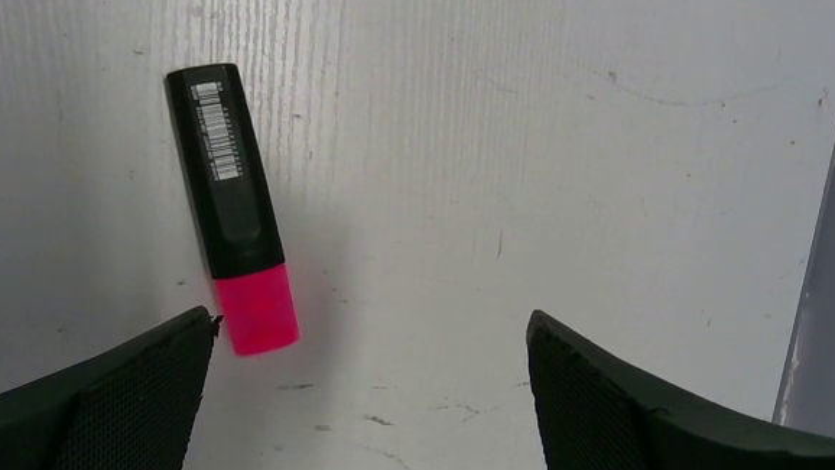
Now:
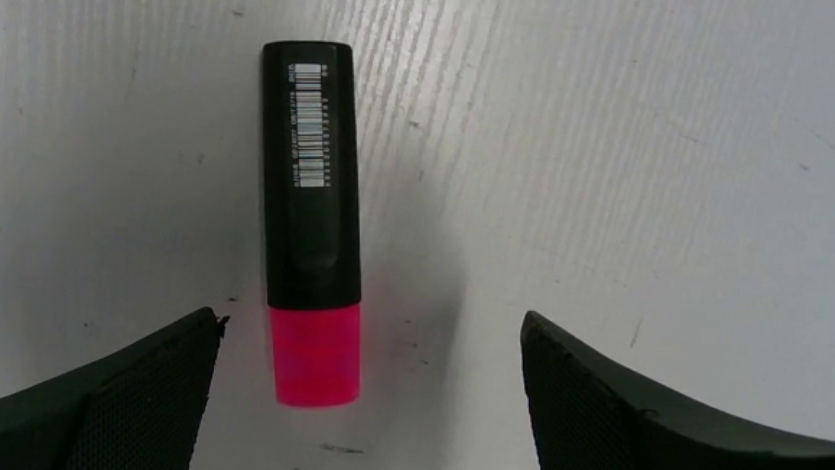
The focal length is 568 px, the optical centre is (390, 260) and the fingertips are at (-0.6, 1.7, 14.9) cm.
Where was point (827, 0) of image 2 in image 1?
out of view
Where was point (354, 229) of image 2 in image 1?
[268, 205]
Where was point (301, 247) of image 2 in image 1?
[229, 227]
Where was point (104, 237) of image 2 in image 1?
[60, 253]
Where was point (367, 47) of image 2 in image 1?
[248, 62]
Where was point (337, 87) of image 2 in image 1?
[232, 97]
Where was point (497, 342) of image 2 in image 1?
[400, 274]
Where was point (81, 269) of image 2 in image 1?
[45, 284]
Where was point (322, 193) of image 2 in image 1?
[238, 181]
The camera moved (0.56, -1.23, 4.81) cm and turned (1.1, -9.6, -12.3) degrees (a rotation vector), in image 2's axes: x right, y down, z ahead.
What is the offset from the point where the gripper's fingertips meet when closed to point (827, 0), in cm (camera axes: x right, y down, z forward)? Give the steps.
Match in image 1: out of view, so can't triangulate
Depth by eye ≈ 17.7 cm
Right of the camera ≈ 13.8 cm
Down from the camera ≈ -8.2 cm
Offset = (right, down, depth) - fingertips = (13.8, -8.2, 17.7) - (-0.6, 1.7, 14.9) = (14.4, -9.9, 2.8) cm
Is that point where the fingertips would close? no
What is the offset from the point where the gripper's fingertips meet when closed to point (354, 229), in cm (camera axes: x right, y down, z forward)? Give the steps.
Match in image 1: (268, 205)
Lens distortion: small
Corrected for the turn = (268, 205) rotated by (-1.1, 9.6, 12.3) degrees = (377, 203)
Parallax in y = 203 - 229 = -26 px
Pixels from centre = 203 - 260 = -57 px
Depth = (focal length × move down - pixels from centre × move ahead) / parallax = (568 × (-1.23) - (-57) × 4.81) / (-26) = (-698.64 - (-274.17)) / (-26) = -424.47 / (-26) = 16.3 cm
Right of the camera = (x - centre x) × depth / focal length = (354 - 390) × 16.3 / 568 = -1.0 cm
Down from the camera = (y - centre y) × depth / focal length = (229 - 260) × 16.3 / 568 = -0.9 cm
Offset = (right, down, depth) - fingertips = (-1.0, -0.9, 16.3) - (-0.6, 1.7, 14.9) = (-0.4, -2.6, 1.4) cm
Is that point where the fingertips would close? no
